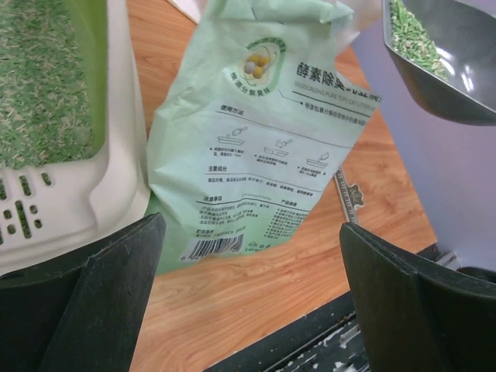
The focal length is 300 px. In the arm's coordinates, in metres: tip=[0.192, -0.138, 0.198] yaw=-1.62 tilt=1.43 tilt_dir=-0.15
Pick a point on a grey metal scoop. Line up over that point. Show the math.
Grey metal scoop: pixel (462, 30)
Where the gripper would land: (134, 287)
Error right in the picture ≈ 0.109 m
Error up in the picture ≈ 0.146 m
Picture right, in the arm's axes = (cos(yaw), sin(yaw)) = (cos(-1.62), sin(-1.62)) = (-0.049, -0.999)
Picture up, in the arm's axes = (-sin(yaw), cos(yaw)) = (0.999, -0.049)
Move = error right × picture right + error up × picture up = 0.109 × (-0.049, -0.999) + 0.146 × (0.999, -0.049) = (0.141, -0.116) m
New position = tip + move = (0.192, -0.138) + (0.141, -0.116) = (0.333, -0.254) m
Distance to move = √(0.141² + (-0.116)²) = 0.183 m
Lined up to begin with (within 0.02 m)? 0.183 ≥ 0.02, so no
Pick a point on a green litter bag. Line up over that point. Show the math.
Green litter bag: pixel (259, 120)
Where the gripper would land: (134, 287)
Error right in the picture ≈ 0.034 m
Error up in the picture ≈ 0.119 m
Picture right, in the arm's axes = (cos(yaw), sin(yaw)) = (cos(-1.62), sin(-1.62)) = (-0.049, -0.999)
Picture up, in the arm's axes = (-sin(yaw), cos(yaw)) = (0.999, -0.049)
Move = error right × picture right + error up × picture up = 0.034 × (-0.049, -0.999) + 0.119 × (0.999, -0.049) = (0.117, -0.040) m
New position = tip + move = (0.192, -0.138) + (0.117, -0.040) = (0.309, -0.178) m
Distance to move = √(0.117² + (-0.040)²) = 0.124 m
Lined up to begin with (within 0.02 m)? 0.124 ≥ 0.02, so no
